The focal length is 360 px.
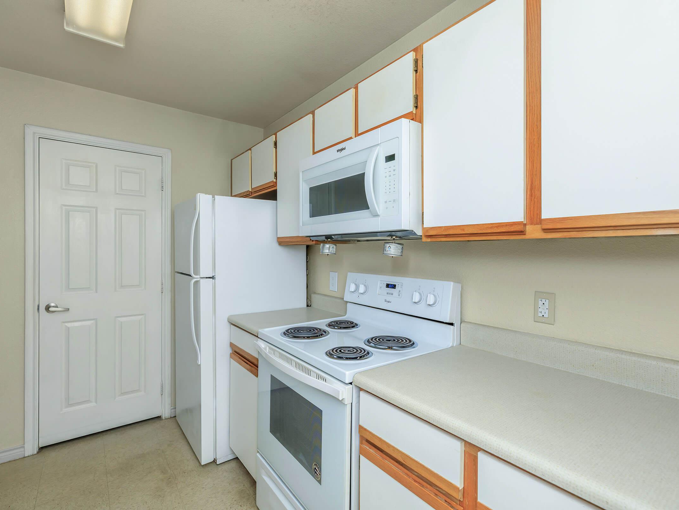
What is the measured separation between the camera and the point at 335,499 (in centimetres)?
129

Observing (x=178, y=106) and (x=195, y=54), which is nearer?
(x=195, y=54)

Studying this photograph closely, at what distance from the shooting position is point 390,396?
43.0 inches

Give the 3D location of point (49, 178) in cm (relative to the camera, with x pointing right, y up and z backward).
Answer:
(-194, 51, -243)

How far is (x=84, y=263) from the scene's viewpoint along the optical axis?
2.55 meters

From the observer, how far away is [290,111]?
2.97 metres

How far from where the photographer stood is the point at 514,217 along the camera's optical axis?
1110 mm

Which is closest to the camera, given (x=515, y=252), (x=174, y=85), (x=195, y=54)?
(x=515, y=252)

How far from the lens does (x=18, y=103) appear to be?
2.33m

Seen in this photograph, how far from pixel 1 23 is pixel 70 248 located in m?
1.31

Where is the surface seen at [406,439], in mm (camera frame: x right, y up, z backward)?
(198, -538, -1046)

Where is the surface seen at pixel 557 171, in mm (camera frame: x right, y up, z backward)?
(620, 236, -1006)

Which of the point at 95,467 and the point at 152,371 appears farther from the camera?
the point at 152,371

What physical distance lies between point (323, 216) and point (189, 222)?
3.29 feet

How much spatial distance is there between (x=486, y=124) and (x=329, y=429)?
1.20m

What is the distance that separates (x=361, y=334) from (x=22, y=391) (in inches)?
90.1

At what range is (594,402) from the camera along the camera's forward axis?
1.02 m

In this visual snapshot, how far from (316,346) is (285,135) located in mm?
1359

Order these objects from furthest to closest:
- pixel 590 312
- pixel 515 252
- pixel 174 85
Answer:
pixel 174 85 → pixel 515 252 → pixel 590 312

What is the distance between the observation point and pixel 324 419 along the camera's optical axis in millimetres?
1350

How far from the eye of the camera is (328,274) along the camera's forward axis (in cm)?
254

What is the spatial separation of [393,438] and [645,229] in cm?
88
